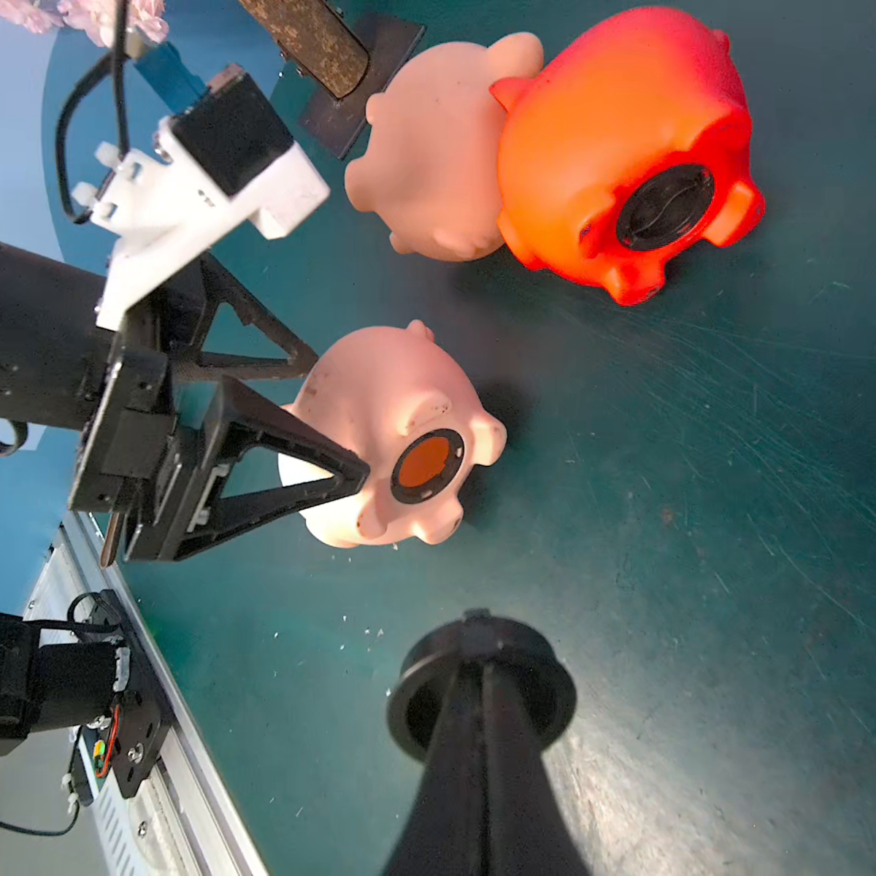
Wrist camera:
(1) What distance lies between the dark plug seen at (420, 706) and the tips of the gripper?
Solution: 0.4 in
